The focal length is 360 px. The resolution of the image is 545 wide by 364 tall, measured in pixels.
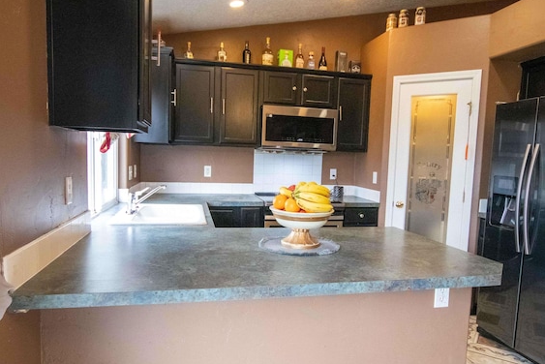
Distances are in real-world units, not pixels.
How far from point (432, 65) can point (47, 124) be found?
3071 mm

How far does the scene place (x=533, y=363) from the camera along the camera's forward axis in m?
2.44

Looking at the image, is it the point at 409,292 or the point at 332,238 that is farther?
the point at 332,238

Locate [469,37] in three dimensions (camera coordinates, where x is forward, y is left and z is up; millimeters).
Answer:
(3034, -1681, 1236)

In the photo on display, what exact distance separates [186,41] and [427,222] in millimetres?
3003

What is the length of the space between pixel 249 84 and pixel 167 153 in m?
1.13

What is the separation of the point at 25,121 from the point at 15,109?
0.07 metres

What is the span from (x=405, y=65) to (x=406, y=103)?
0.35m

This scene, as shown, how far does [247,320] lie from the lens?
4.44ft

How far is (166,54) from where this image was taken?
3202mm

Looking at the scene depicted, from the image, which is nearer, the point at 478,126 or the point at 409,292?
the point at 409,292

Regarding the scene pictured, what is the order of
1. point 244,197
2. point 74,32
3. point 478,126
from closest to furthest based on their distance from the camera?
1. point 74,32
2. point 478,126
3. point 244,197

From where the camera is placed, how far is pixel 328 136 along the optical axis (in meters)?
3.71

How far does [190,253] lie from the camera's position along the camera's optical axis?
144 centimetres

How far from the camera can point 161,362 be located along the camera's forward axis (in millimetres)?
1299

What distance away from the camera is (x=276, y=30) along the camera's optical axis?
388 cm

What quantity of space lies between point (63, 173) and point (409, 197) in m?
2.94

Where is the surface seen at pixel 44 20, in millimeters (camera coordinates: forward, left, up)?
(1234, 779, 550)

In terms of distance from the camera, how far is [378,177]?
3.66 meters

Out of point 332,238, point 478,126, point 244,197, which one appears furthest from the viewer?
point 244,197

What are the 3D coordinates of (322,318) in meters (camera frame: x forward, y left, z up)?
(1.40, -0.20, -0.54)

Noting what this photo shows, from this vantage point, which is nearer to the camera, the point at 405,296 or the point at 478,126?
the point at 405,296

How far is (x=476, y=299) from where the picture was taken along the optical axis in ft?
10.2
